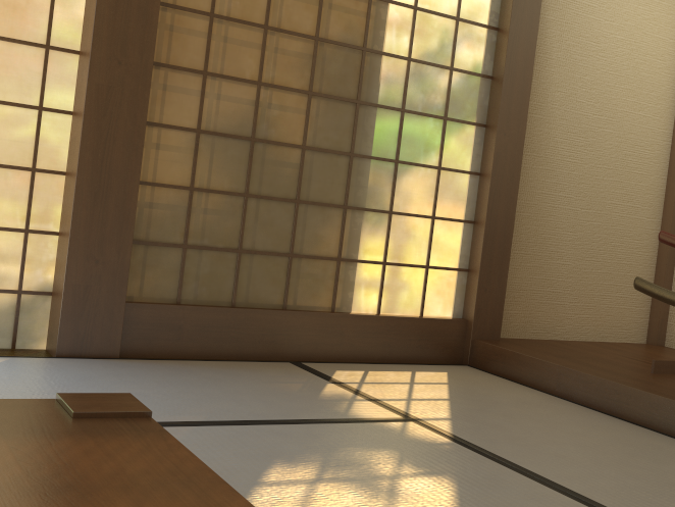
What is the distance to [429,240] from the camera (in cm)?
453

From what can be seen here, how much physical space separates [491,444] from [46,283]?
194 cm

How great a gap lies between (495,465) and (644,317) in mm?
2894

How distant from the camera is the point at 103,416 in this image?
1.49 meters

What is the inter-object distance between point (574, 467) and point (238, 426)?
1061mm

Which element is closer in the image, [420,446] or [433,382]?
[420,446]

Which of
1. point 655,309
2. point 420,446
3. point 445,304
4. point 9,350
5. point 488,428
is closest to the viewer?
point 420,446

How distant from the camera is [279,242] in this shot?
13.6 ft

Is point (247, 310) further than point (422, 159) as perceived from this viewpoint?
No

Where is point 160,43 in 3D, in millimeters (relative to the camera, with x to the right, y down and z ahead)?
(-739, -878, 3770)

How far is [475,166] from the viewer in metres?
4.62

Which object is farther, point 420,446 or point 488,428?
point 488,428

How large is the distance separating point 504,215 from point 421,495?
2472 mm

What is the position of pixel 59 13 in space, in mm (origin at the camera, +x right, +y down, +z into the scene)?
(-1128, -973, 3670)

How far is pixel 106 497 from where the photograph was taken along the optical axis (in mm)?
1122

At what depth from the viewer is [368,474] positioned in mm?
2510

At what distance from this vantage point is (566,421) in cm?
350

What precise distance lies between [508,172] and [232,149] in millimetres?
1480

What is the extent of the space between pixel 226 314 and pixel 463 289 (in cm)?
132

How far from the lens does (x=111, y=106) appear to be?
3610mm

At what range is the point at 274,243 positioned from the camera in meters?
4.12

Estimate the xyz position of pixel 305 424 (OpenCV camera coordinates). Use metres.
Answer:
(-0.10, 0.56, 2.98)

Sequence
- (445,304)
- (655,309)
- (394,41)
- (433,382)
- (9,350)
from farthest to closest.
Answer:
(655,309), (445,304), (394,41), (433,382), (9,350)
